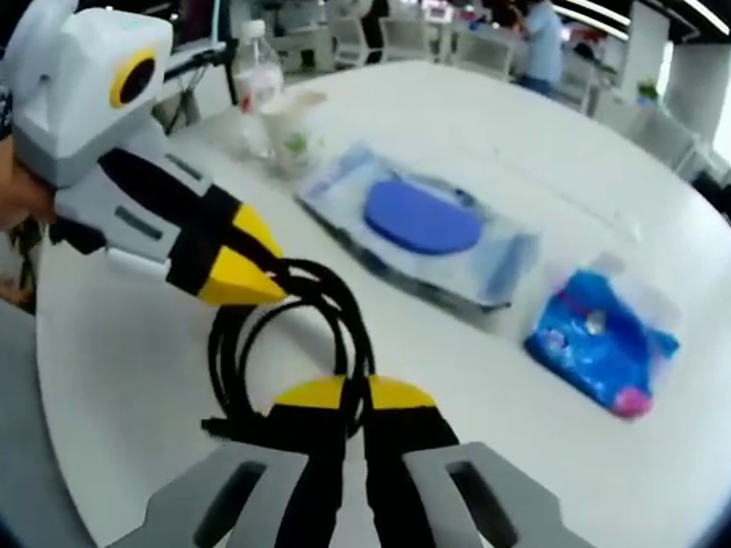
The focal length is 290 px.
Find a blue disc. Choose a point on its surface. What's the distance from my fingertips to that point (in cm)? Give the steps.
Where the fingertips would meet: pixel (374, 367), depth ≈ 12.8 cm
Blue disc: pixel (421, 221), depth ≈ 23.2 cm
Forward = object depth − fingertip depth = 23.2 − 12.8 = 10.4 cm
Right of the fingertips ≈ 4.7 cm
Down from the fingertips ≈ -7.9 cm
Distance = √(forward² + right² + down²) = √(10.4² + 4.7² + (-7.9)²) = 13.9 cm
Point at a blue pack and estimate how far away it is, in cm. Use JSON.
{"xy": [589, 337], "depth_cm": 14.5}
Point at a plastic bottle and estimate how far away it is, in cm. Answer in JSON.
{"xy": [258, 72], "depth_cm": 27.1}
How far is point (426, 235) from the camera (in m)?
0.221
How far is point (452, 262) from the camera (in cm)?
20.7
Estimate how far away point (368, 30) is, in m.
2.068
